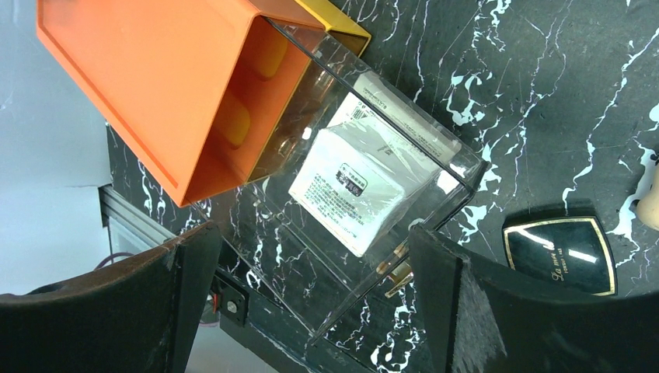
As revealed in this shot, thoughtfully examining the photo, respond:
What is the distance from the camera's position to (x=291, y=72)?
0.26 m

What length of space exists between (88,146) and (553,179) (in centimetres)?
71.5

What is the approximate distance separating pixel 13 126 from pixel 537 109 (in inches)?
27.33

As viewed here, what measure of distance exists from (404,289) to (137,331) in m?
0.30

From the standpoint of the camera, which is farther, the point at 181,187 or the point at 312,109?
the point at 312,109

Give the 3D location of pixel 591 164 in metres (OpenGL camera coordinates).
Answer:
(0.186, 0.018, -0.237)

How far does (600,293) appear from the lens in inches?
9.45

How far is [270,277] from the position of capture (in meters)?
0.47

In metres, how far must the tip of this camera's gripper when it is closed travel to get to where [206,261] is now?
0.05

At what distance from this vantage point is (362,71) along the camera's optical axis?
214mm

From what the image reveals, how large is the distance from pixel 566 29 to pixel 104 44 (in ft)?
1.12

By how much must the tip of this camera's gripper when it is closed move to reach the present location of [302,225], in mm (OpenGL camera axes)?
(-25, -25, -255)

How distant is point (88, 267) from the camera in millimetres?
708

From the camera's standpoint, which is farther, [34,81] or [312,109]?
[34,81]

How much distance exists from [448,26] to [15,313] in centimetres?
29.2

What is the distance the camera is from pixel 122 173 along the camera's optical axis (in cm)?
61.1

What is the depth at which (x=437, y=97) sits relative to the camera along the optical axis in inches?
11.06

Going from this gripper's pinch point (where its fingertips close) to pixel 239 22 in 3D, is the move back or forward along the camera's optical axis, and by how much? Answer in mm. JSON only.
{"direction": "forward", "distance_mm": 34}

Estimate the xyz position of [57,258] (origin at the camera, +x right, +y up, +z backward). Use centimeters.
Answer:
(-52.8, -13.3, -64.7)

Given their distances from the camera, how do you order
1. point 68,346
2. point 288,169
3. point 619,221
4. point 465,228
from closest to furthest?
point 68,346 → point 619,221 → point 465,228 → point 288,169

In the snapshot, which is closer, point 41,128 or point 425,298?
point 425,298

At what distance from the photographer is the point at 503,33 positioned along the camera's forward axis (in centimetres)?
24.4

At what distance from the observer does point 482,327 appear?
8.1 cm

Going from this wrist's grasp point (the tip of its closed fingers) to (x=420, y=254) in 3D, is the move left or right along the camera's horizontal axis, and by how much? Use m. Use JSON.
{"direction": "right", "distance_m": 0.043}

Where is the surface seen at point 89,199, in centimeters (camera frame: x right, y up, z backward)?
(-47.2, -1.8, -65.5)

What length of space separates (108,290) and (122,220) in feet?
2.28

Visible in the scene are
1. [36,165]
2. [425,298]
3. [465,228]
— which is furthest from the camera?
[36,165]
